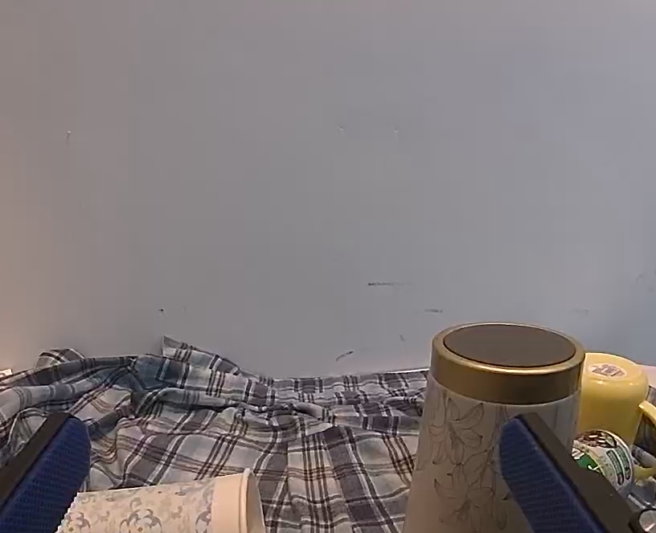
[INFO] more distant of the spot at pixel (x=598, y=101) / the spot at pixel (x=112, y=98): spot at pixel (x=598, y=101)
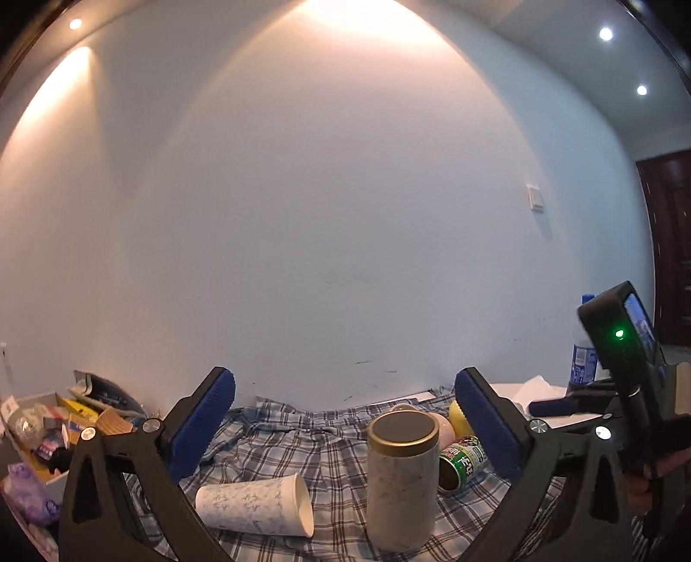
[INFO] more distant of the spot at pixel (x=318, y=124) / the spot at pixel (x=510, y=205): spot at pixel (x=510, y=205)
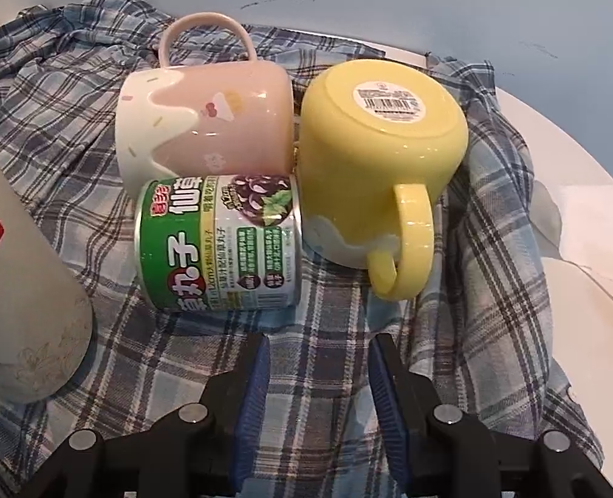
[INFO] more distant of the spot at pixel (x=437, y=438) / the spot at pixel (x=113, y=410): spot at pixel (x=113, y=410)
